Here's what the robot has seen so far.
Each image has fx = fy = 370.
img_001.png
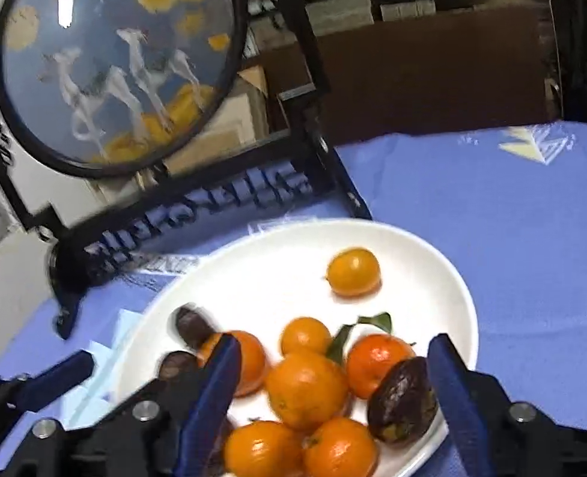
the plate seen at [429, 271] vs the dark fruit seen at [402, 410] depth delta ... 9.4 centimetres
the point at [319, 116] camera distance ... 37.9 centimetres
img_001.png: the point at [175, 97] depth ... 34.6 centimetres
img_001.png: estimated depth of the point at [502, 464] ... 5.5 centimetres
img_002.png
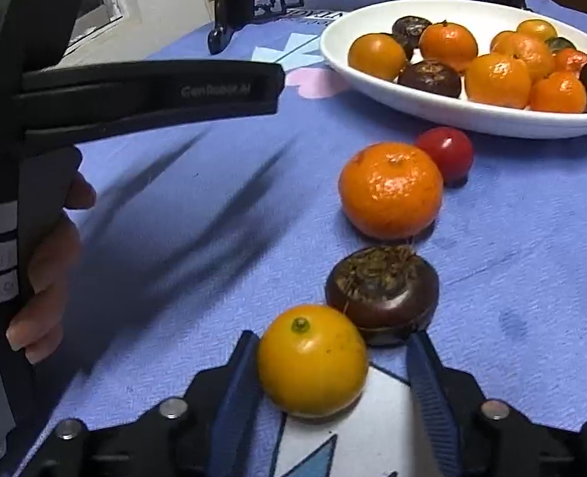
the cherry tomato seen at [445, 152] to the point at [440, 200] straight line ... 3.1 centimetres
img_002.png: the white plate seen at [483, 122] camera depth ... 16.4 centimetres
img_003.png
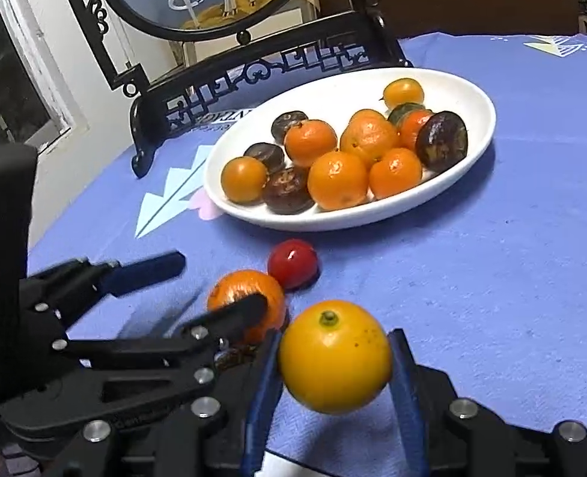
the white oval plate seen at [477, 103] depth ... 26.9 centimetres
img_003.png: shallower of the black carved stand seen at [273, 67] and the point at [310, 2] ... the black carved stand seen at [273, 67]
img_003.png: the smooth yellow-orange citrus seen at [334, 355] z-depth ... 9.6 centimetres
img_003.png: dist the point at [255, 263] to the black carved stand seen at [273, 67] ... 32.5 centimetres
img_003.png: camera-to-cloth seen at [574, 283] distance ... 15.8 centimetres
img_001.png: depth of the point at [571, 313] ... 19.4 centimetres
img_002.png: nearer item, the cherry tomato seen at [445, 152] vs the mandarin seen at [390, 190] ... the mandarin
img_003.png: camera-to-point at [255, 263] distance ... 26.2 centimetres
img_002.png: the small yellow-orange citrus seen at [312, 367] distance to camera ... 10.3 centimetres
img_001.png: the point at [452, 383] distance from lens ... 9.0 centimetres
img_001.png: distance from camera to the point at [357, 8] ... 90.7 centimetres
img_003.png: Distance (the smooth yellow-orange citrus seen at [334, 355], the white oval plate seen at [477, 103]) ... 26.8 centimetres
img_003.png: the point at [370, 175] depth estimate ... 23.5 centimetres
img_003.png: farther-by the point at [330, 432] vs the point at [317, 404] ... 5.8 centimetres
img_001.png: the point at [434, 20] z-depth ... 80.3 centimetres
